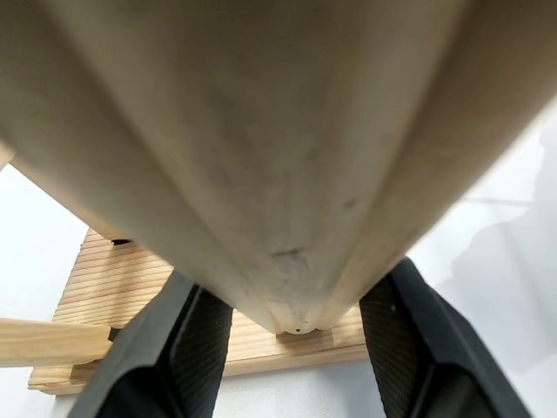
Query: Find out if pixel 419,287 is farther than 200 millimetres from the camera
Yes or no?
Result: No.
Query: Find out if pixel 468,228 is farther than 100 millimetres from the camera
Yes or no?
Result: Yes.
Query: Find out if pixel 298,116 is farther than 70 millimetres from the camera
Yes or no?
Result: No.
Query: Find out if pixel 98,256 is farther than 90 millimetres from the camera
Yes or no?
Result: Yes.
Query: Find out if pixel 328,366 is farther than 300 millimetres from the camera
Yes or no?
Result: No.
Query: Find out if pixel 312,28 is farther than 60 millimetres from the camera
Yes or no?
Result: No.
